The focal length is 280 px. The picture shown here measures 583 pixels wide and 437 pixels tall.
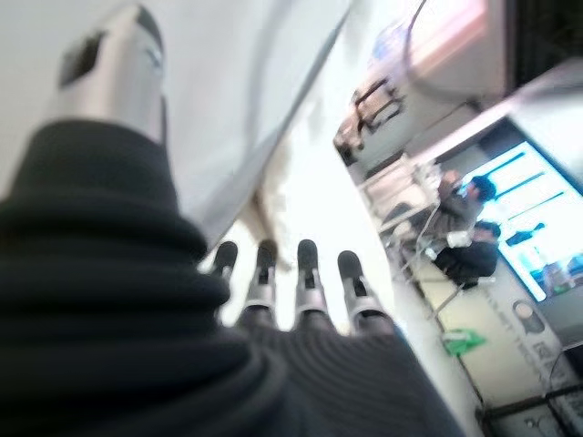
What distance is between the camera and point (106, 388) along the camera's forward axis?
1.81 inches
